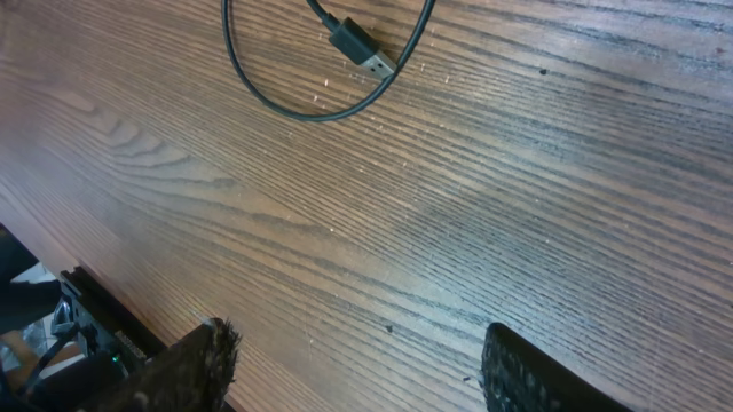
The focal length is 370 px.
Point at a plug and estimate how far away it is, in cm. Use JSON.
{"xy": [352, 40], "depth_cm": 15.7}
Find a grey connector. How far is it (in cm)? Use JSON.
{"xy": [380, 64], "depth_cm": 16.7}
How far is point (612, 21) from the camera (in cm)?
12.6
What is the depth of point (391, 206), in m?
0.189
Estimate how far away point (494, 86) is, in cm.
15.1
